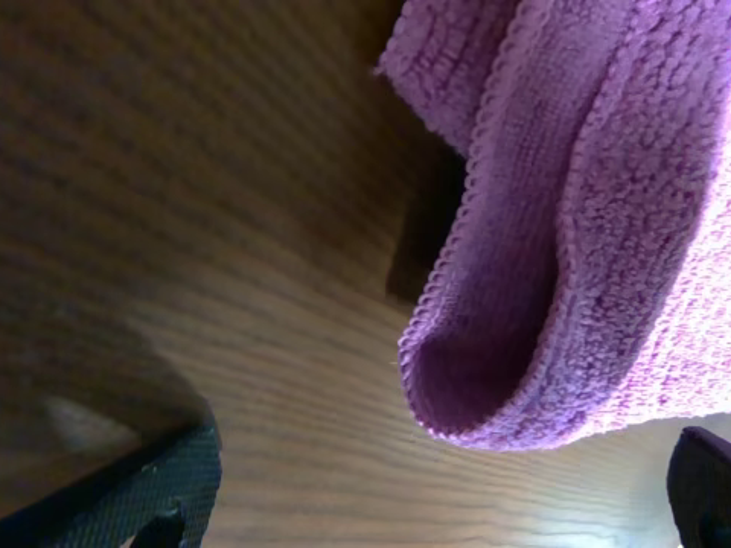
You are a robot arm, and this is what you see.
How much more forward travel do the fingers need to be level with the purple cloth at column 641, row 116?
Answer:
2.0 cm
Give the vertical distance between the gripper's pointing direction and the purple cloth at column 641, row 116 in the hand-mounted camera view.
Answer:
up by 5.9 cm
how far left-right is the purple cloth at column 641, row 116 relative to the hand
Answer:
right by 3.7 cm
